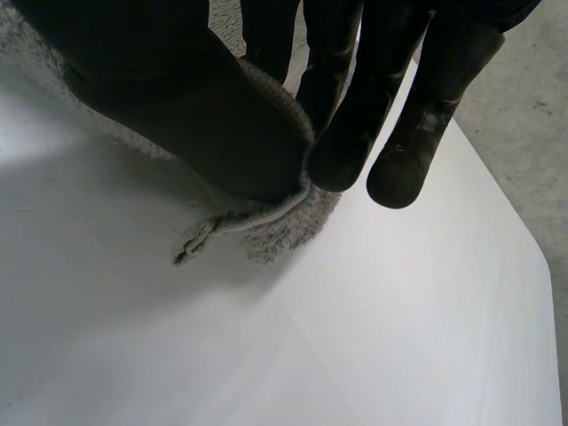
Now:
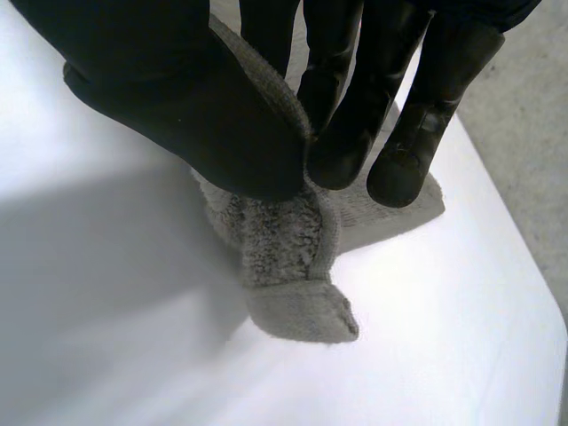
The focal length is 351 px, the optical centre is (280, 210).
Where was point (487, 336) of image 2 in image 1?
[484, 282]
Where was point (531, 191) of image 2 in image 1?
[499, 132]
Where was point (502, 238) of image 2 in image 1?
[479, 182]
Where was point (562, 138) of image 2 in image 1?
[523, 72]
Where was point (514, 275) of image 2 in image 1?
[495, 218]
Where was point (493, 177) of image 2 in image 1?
[460, 124]
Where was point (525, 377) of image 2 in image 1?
[523, 317]
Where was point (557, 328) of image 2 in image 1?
[540, 265]
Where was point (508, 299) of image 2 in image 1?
[494, 242]
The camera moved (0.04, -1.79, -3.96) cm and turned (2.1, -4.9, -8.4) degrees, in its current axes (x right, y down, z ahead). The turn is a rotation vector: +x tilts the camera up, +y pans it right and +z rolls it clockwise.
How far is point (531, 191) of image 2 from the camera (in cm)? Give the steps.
In image 1: (499, 132)
Lens distortion: small
Corrected for the turn = (499, 132) rotated by (-2.1, 4.9, 8.4) degrees = (550, 178)
Shift in x = 550 - 531 = 19 px
Pixels from centre = 550 - 280 = 270 px
Depth = (focal length * move right - pixels from centre * move ahead) / shift = (351 * 0.04 - 270 * (-3.96)) / 19 = (14.04 - (-1069.2)) / 19 = 1083.24 / 19 = 57.0 cm
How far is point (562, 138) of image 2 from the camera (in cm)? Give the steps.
In image 1: (523, 72)
Lens distortion: small
Corrected for the turn = (523, 72) rotated by (-2.1, 4.9, 8.4) degrees = (585, 119)
Shift in x = 585 - 562 = 23 px
Pixels from centre = 585 - 280 = 305 px
Depth = (focal length * move right - pixels from centre * move ahead) / shift = (351 * 0.04 - 305 * (-3.96)) / 23 = (14.04 - (-1207.8)) / 23 = 1221.84 / 23 = 53.1 cm
